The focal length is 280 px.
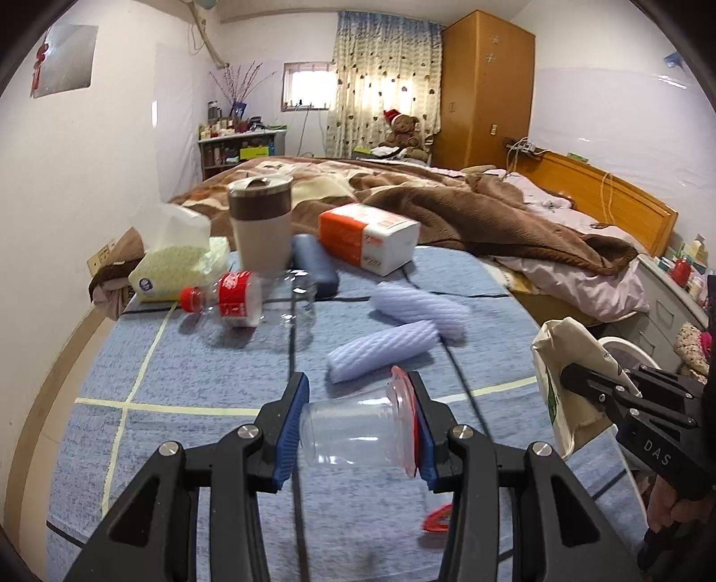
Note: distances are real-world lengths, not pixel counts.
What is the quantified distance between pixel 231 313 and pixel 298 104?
2.656 metres

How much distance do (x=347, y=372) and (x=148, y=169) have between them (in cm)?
182.8

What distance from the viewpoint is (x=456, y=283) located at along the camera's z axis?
0.396m

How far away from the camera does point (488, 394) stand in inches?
9.20

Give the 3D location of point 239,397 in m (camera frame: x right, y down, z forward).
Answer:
(-0.100, 0.077, 0.217)

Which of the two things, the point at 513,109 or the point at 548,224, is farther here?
the point at 513,109

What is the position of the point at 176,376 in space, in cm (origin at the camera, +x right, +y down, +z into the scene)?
(-17.4, 6.6, 22.4)

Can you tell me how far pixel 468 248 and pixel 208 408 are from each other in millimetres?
713

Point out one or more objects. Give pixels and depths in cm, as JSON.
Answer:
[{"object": "plastic bottle", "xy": [241, 300], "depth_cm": 25.5}, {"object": "blue checked mat", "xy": [188, 381], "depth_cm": 22.2}, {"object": "brown cup", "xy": [261, 223], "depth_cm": 30.7}]

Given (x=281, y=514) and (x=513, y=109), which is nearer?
(x=281, y=514)

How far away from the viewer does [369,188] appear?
3.134ft

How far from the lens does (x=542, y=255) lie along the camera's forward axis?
62.5cm

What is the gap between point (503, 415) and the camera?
21.4 centimetres

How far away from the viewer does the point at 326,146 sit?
2.281m

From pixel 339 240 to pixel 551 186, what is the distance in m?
1.750

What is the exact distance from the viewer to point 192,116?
4.963 feet

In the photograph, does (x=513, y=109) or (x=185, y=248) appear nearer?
(x=185, y=248)

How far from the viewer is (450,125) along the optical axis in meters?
1.869
